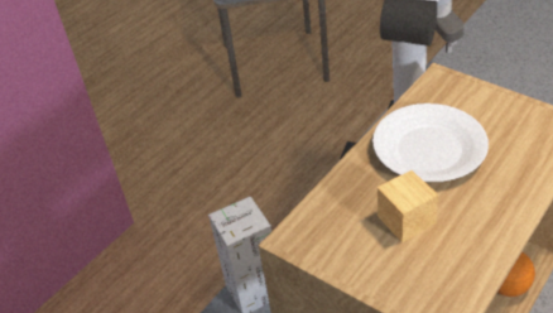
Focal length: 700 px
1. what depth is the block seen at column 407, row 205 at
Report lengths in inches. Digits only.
33.5
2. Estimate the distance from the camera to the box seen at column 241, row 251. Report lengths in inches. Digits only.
43.6
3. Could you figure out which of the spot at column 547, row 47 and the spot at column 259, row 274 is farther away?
spot at column 547, row 47
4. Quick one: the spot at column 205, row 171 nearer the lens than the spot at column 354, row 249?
Nope.
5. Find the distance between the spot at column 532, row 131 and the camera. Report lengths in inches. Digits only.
39.4
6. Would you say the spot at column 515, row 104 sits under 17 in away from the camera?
Nope.
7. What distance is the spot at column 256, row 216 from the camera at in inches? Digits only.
44.0
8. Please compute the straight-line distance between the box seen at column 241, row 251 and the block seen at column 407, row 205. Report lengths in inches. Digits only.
13.5
